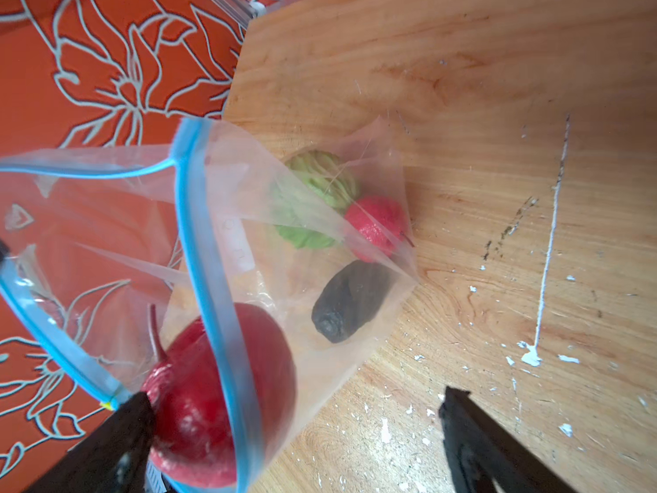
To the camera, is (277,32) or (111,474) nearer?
(111,474)

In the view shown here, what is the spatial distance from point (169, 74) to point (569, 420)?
2.297ft

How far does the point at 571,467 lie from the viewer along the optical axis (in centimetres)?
22.1

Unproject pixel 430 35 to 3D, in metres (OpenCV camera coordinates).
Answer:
(0.109, -0.216, 0.328)

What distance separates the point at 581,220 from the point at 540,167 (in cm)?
4.7

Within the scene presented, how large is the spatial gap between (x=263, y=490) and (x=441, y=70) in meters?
0.497

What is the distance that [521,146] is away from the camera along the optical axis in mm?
264

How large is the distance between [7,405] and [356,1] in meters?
0.844

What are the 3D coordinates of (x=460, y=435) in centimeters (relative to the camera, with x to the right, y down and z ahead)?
(3.6, 5.0, 9.0)

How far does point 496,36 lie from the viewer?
28.8 cm

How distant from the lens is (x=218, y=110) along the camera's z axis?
0.619m

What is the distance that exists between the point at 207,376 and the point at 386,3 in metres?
0.442

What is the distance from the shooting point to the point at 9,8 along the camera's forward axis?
356 mm

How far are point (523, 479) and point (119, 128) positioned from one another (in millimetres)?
645

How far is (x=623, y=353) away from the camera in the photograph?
0.707 feet

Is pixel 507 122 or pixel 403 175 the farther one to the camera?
pixel 403 175

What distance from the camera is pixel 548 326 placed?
239mm

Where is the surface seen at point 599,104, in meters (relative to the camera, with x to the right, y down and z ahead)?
(0.199, -0.099, 0.239)

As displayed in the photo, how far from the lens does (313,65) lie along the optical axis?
0.435m

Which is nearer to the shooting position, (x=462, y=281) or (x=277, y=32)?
(x=462, y=281)

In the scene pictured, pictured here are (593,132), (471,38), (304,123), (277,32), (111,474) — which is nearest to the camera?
(111,474)

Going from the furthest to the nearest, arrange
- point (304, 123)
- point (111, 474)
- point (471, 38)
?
point (304, 123) > point (471, 38) > point (111, 474)

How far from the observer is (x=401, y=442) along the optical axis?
286 mm
